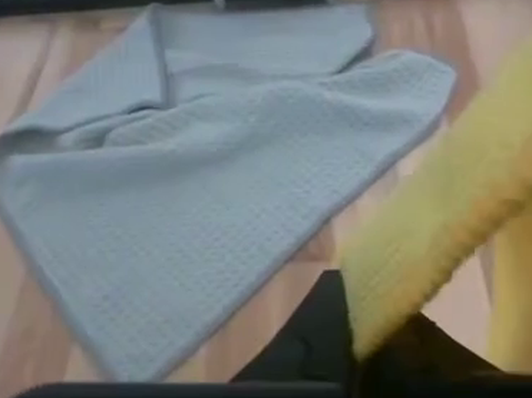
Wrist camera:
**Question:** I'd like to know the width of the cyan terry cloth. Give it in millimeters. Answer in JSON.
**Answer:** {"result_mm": 357}

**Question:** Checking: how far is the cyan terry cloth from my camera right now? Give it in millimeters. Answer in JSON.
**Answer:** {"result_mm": 363}

